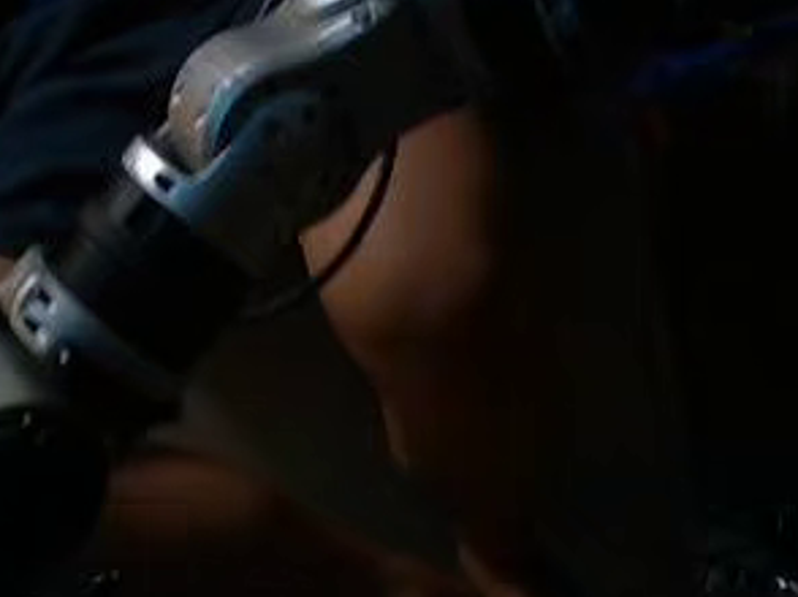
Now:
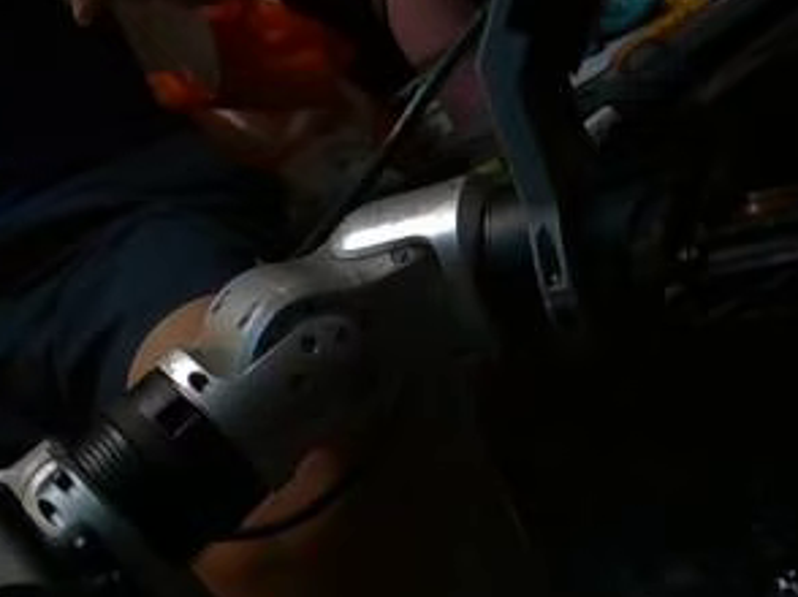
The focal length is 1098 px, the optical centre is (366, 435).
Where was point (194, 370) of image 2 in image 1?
moved
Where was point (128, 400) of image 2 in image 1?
moved
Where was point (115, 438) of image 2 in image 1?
moved
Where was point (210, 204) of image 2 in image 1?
out of view
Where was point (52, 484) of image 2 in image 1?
moved
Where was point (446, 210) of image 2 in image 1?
moved
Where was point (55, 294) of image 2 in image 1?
[229, 15]
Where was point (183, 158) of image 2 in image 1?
out of view
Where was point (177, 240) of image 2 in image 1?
out of view
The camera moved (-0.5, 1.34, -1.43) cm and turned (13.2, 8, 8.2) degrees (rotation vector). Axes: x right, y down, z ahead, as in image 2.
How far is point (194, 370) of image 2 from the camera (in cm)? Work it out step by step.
Match in image 1: it moved, so can't triangulate
Estimated depth ≈ 34.0 cm
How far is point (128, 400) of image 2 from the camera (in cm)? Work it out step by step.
Match in image 1: it moved, so can't triangulate
Estimated depth ≈ 34.1 cm
